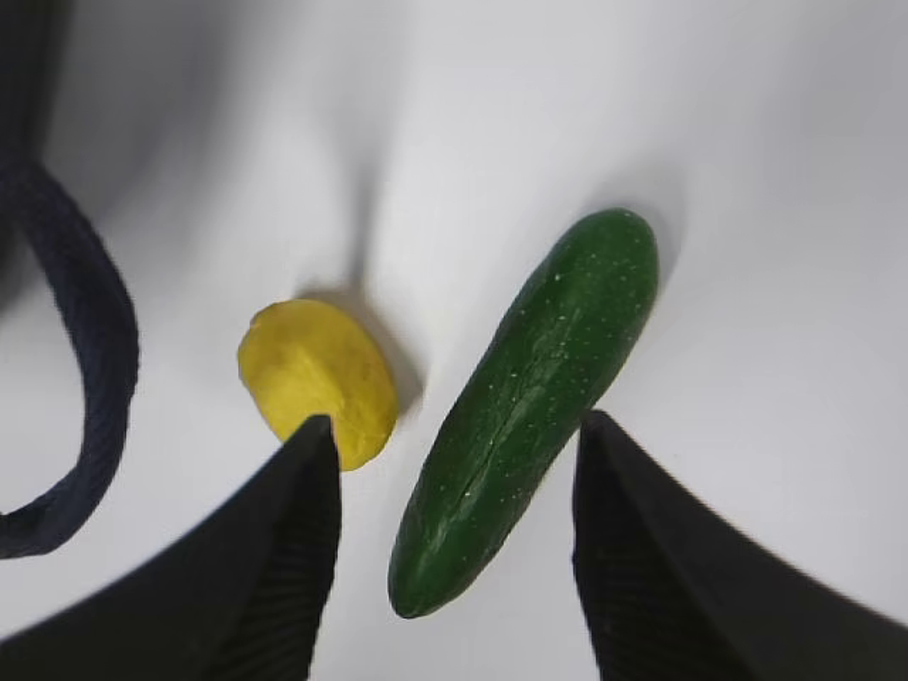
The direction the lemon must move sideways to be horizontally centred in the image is right.
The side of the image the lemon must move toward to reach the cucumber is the right.
